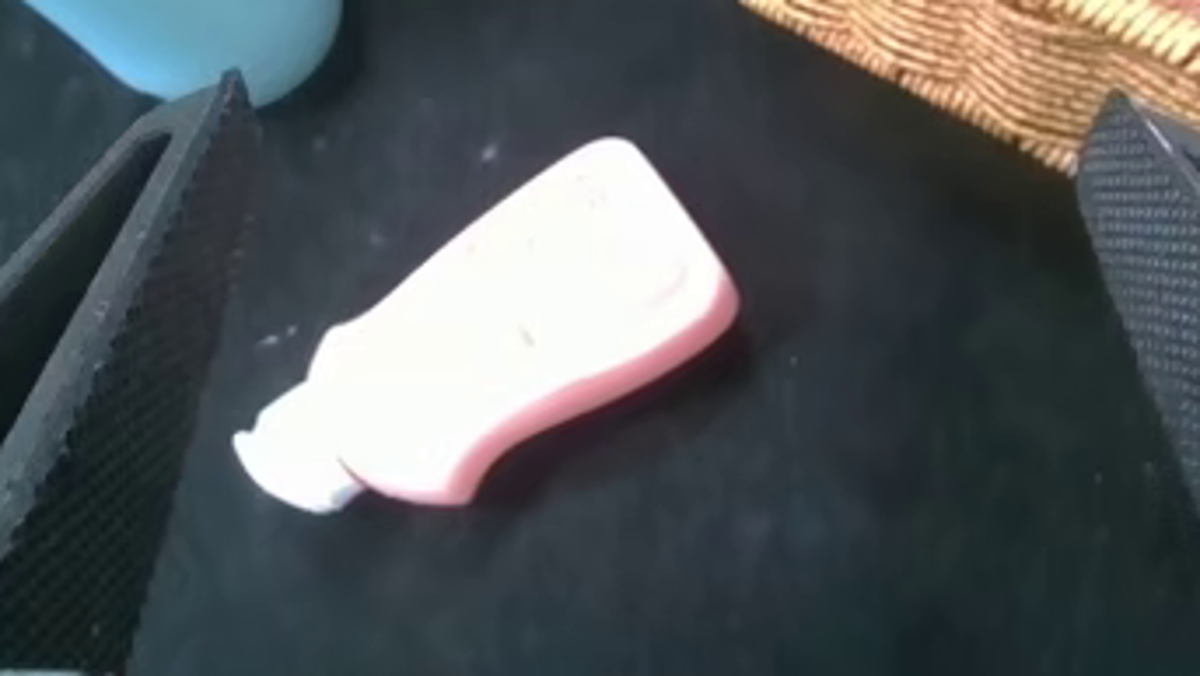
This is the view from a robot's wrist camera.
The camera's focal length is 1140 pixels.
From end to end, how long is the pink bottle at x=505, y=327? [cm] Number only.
11.2
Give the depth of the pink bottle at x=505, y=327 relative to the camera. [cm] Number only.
25.0
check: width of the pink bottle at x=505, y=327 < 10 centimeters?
yes
